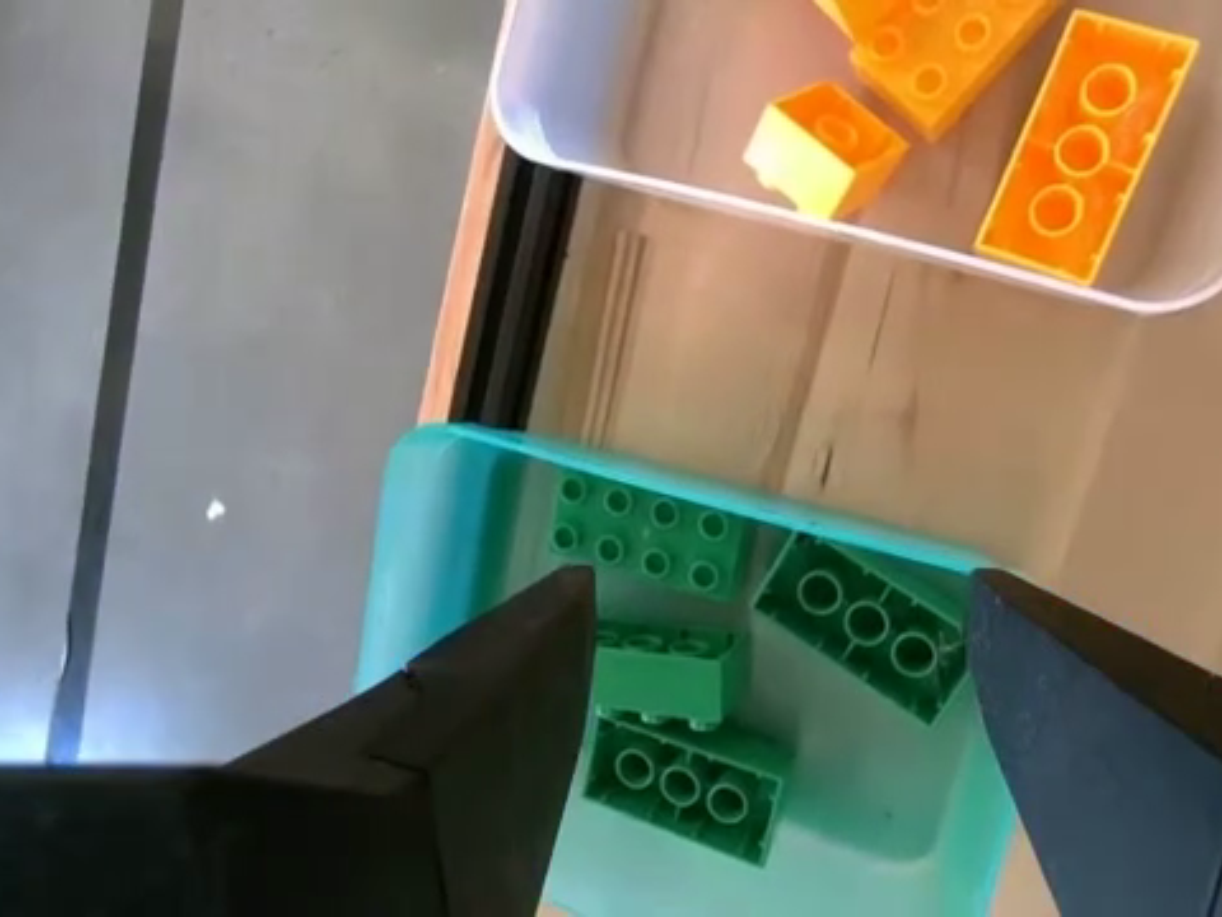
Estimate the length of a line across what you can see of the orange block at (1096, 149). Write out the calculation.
Actual size ≈ 3.1 cm
Edges: (1029, 121), (1144, 170)
Size in the image = √((1144 − 1029)² + (170 − 121)²) = 125 px
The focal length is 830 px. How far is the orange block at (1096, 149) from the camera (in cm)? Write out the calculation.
Depth = focal length × actual size / size in the image = 830 × 3.1 / 125 = 20.6 cm
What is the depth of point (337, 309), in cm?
136.3
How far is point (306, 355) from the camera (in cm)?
139.1
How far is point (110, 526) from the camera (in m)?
1.577
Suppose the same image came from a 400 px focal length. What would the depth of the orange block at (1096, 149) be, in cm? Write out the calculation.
Depth = focal length × actual size / size in the image = 400 × 3.1 / 125 = 9.9 cm
